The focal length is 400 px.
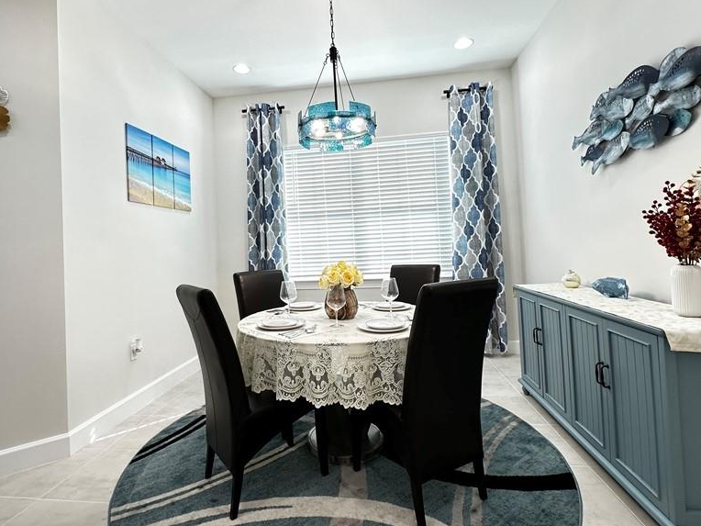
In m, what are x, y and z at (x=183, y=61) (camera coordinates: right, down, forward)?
(-1.55, -1.87, 3.48)

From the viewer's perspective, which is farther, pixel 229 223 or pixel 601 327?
pixel 229 223

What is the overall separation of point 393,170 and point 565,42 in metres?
1.84

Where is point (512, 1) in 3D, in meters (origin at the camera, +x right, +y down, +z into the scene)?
(1.19, -1.94, 2.90)

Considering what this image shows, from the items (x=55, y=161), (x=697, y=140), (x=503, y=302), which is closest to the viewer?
(x=697, y=140)

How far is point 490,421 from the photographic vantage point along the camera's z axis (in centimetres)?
268

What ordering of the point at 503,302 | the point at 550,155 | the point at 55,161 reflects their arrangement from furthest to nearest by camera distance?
1. the point at 503,302
2. the point at 550,155
3. the point at 55,161

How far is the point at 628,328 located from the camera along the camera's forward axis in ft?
5.69

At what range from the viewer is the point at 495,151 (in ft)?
13.1

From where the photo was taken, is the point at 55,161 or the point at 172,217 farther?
the point at 172,217

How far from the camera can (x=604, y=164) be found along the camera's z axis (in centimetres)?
250

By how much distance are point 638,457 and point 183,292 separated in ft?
6.57

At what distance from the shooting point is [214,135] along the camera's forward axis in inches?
171

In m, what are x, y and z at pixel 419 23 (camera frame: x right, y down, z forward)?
(0.54, -1.91, 3.10)

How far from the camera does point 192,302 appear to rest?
1.65 m

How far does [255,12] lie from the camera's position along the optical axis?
9.20 ft

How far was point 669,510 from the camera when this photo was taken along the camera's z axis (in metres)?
1.58

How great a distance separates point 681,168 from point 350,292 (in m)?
1.68

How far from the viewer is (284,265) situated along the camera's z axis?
4.28 metres

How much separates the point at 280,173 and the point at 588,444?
3404mm

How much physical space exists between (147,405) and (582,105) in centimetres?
382

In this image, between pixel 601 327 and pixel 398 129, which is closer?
pixel 601 327

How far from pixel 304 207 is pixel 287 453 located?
270 centimetres
